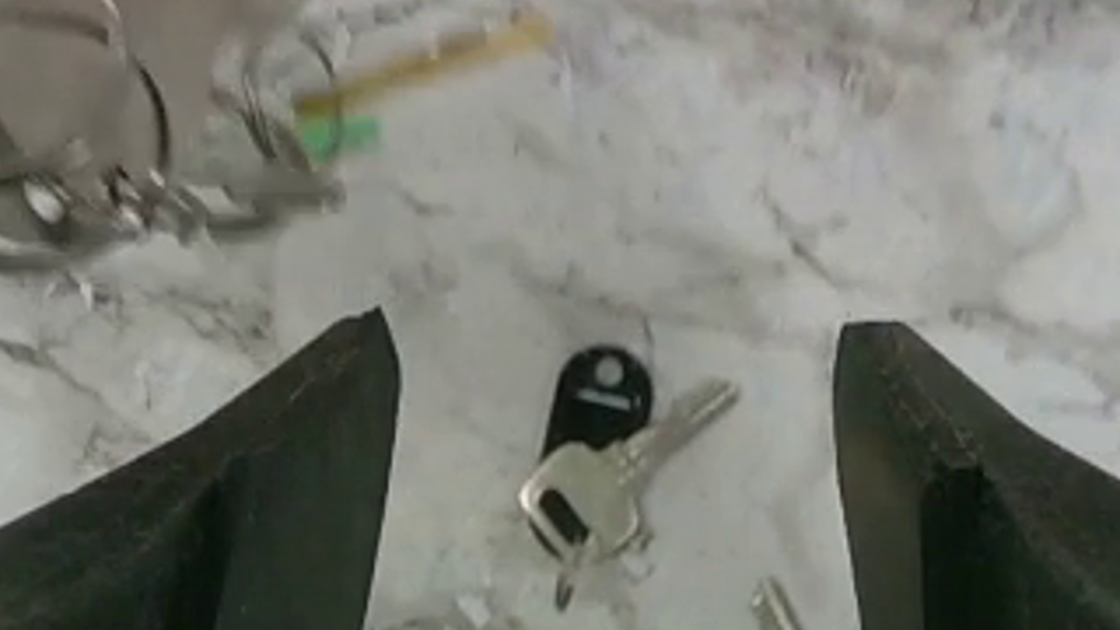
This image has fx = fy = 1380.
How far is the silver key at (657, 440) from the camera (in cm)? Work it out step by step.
Real size ≈ 5.3 cm
Endpoints: (542, 544), (722, 383)
Apparent size = √((722 - 542)² + (544 - 383)²) = 241 px
Distance = focal length × real size / apparent size = 1380 × 5.3 / 241 = 30.3 cm
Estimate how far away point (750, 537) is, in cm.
30.3
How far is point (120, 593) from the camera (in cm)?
7.7
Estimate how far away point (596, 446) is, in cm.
30.7
